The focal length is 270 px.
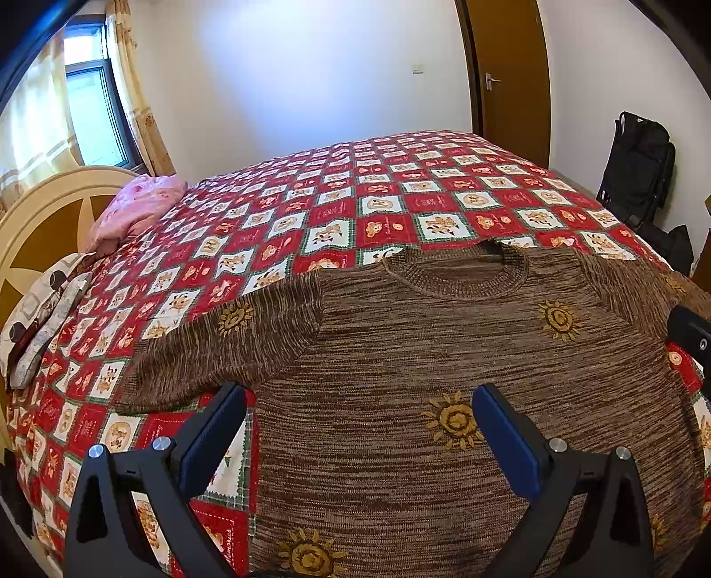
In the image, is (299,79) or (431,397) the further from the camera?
(299,79)

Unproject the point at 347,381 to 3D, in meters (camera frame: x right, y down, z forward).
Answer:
(-0.006, 0.065, 0.219)

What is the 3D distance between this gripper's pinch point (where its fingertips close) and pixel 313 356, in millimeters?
122

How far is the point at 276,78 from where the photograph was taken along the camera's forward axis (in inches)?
54.42

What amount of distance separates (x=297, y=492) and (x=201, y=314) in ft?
0.947

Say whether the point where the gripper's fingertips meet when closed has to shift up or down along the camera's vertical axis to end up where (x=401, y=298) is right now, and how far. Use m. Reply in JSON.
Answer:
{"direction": "up", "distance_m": 0.039}

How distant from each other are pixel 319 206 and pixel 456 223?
273mm

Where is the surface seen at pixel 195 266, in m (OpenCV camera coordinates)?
(-0.317, -0.070, 0.471)

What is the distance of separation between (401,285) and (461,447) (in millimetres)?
177

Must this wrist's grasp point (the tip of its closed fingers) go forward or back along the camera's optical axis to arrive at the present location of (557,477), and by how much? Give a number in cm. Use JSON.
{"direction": "back", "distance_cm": 8.4}

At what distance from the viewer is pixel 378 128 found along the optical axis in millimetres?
1769

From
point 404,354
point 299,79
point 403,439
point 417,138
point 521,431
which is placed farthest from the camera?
point 299,79

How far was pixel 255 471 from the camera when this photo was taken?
0.173m

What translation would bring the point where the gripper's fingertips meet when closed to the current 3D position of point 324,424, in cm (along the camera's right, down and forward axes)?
(-2.3, 6.0, 6.4)

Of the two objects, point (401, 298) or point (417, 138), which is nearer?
point (401, 298)

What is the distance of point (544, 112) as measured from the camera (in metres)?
1.537

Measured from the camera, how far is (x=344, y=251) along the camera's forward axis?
385 mm

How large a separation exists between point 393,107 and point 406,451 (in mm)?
2193

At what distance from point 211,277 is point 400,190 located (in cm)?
40.0

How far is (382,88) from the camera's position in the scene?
5.121 feet

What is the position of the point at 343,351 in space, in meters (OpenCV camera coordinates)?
(-0.011, 0.044, 0.243)

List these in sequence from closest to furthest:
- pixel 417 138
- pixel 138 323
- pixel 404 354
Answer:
1. pixel 404 354
2. pixel 138 323
3. pixel 417 138

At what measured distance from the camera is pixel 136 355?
298 millimetres

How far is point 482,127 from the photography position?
1.773 m

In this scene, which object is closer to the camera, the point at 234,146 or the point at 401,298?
the point at 401,298

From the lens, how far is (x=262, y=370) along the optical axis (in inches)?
9.50

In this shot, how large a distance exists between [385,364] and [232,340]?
0.177m
